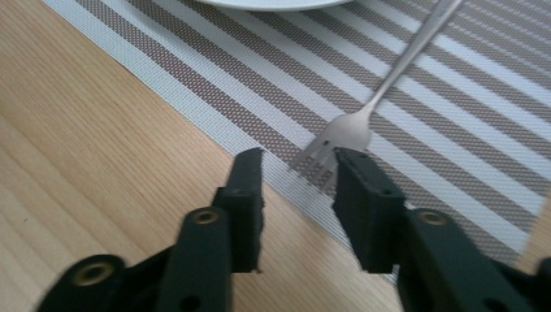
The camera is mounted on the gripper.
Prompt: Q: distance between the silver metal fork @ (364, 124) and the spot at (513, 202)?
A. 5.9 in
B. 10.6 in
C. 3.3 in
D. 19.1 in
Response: C

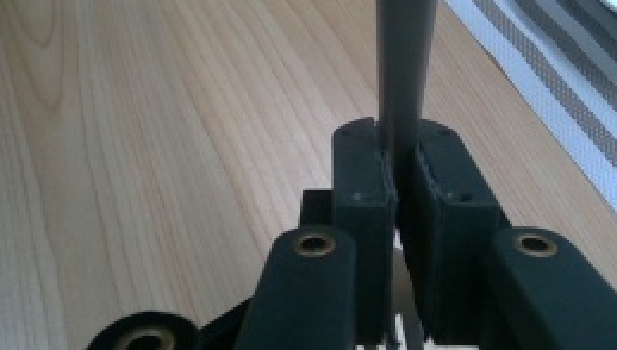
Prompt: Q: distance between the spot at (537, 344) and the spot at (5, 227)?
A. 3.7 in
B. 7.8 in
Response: B

